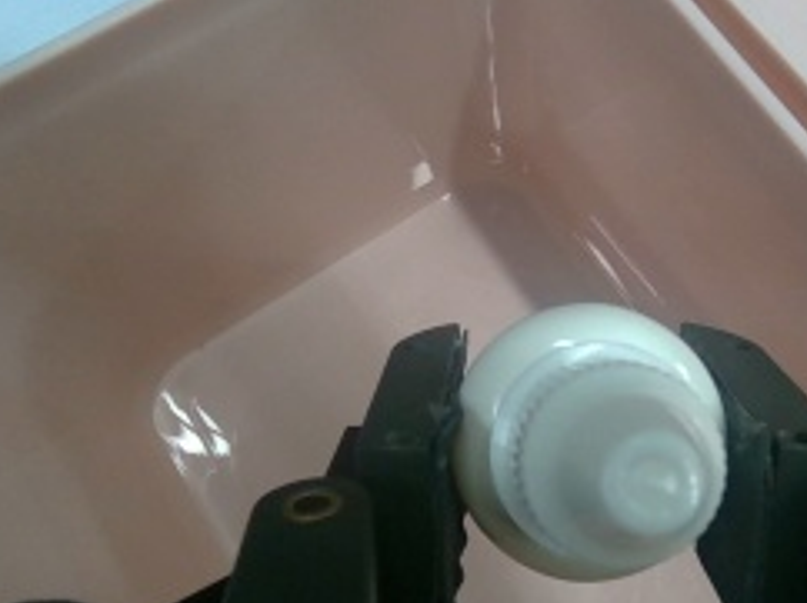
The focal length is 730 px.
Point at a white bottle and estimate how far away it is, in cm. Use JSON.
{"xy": [588, 444], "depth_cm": 7.4}
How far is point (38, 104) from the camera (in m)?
0.13
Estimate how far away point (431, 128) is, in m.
0.21
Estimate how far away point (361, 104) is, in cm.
18.4
